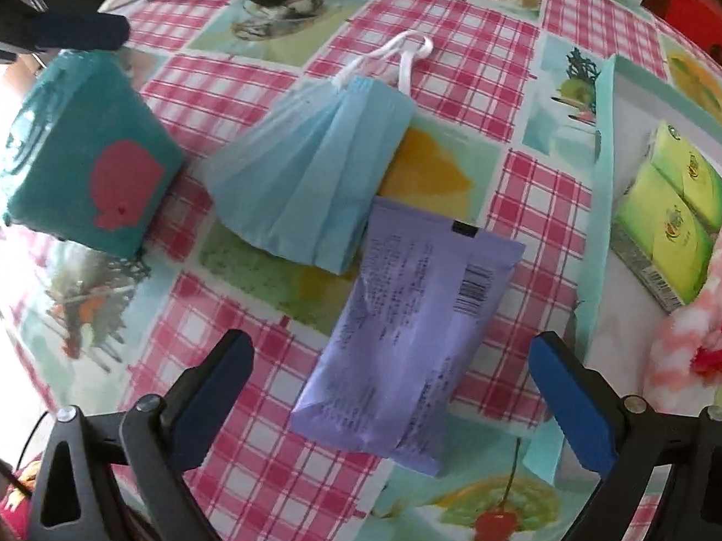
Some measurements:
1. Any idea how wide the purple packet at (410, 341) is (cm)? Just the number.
4.9
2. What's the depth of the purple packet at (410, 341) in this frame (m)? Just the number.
0.112
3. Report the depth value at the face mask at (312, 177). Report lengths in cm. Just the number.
12.9
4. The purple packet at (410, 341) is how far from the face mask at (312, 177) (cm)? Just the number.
7.2
